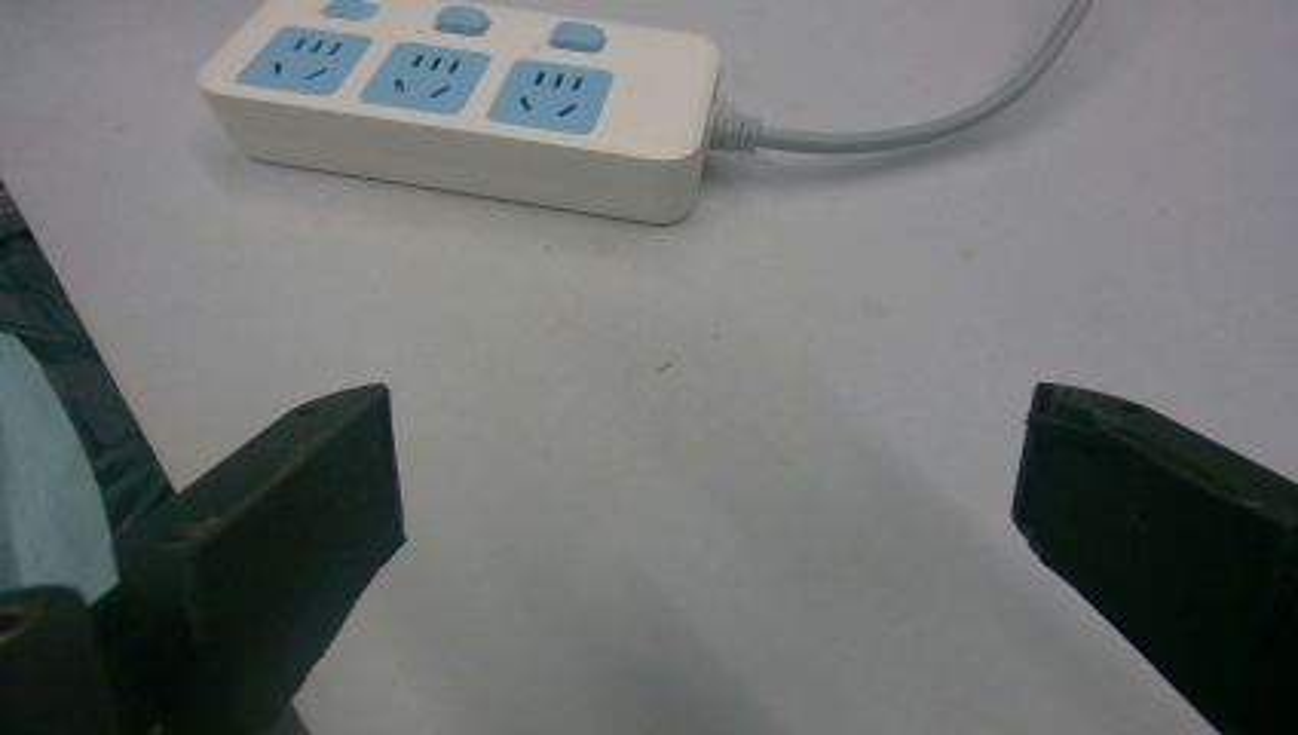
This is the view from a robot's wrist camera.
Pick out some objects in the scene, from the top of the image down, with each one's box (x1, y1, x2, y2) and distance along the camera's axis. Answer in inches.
1. white power strip: [199, 0, 719, 224]; 8.2 in
2. light blue fabric: [0, 334, 116, 600]; 6.1 in

